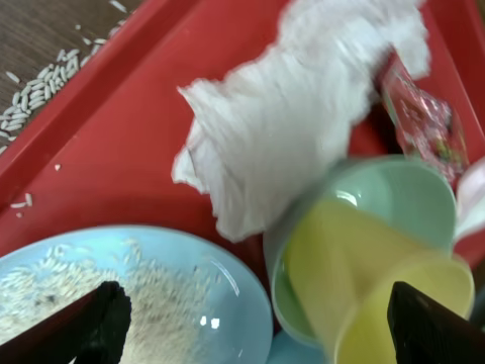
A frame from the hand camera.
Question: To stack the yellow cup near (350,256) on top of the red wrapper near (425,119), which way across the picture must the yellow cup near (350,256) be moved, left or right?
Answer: right

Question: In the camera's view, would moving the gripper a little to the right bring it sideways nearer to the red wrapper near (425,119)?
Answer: yes

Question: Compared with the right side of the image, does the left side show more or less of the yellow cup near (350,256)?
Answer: less

